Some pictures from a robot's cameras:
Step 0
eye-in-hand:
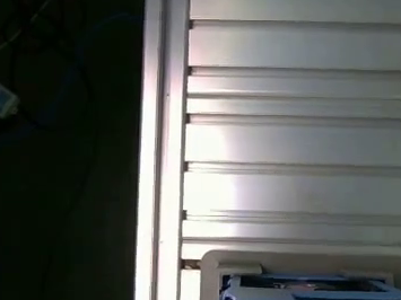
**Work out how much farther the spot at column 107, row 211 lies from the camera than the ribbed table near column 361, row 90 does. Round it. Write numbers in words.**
three feet

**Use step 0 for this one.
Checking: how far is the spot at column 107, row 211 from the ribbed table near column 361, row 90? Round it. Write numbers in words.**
three feet

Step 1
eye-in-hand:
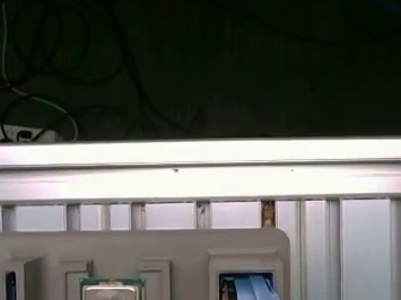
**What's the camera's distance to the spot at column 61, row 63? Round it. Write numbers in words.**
four feet

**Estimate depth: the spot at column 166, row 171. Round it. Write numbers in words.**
one foot

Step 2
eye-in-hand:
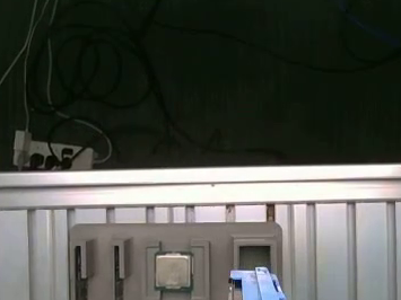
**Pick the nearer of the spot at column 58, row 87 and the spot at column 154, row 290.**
the spot at column 154, row 290

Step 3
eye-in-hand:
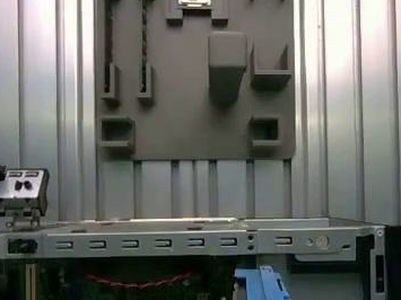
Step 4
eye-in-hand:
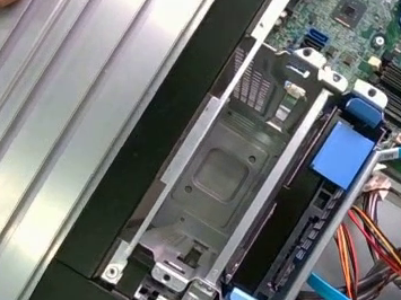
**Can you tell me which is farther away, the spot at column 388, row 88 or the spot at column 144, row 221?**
the spot at column 388, row 88

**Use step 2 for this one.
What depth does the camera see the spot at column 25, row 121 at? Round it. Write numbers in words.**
four feet

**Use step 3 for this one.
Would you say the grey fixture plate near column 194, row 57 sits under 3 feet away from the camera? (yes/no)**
yes

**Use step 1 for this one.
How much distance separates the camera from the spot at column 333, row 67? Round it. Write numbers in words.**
four feet

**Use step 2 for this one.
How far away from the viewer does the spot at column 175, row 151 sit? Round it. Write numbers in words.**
four feet

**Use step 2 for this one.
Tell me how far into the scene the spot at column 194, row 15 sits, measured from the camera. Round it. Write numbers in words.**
four feet

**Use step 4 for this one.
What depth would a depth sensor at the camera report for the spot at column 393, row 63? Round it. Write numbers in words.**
one foot

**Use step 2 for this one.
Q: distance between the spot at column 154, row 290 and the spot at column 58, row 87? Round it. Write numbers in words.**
three feet

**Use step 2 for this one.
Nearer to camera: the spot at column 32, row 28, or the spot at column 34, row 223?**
the spot at column 34, row 223

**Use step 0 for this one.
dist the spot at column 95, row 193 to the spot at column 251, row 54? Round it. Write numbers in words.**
three feet

